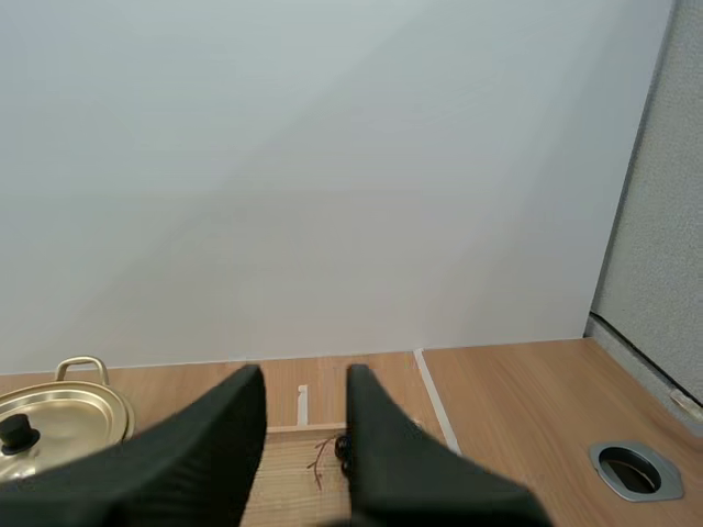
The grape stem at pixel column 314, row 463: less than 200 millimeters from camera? No.
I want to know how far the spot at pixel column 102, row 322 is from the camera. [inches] Depth: 21.6 inches.
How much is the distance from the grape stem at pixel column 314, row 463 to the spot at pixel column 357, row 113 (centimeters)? Roughly 37.2 centimeters.
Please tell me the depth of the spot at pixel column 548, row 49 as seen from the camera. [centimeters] Estimated at 45.5 centimeters.
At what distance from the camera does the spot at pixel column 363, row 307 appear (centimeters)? That's 57.4 centimeters.
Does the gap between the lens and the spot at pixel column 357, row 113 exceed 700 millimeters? No.
